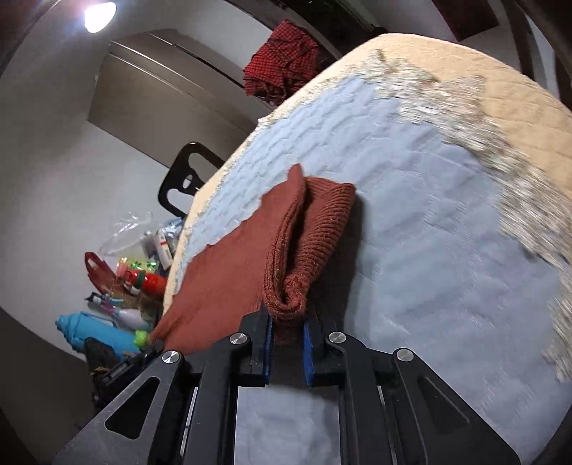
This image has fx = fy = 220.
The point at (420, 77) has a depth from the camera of 16 centimetres.
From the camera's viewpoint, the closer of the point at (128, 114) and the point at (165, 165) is the point at (128, 114).
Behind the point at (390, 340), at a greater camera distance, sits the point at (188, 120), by 87 centimetres.
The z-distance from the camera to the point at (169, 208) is 95 centimetres.
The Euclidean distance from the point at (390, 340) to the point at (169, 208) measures 107 centimetres.
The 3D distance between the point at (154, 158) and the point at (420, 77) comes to 143 centimetres.
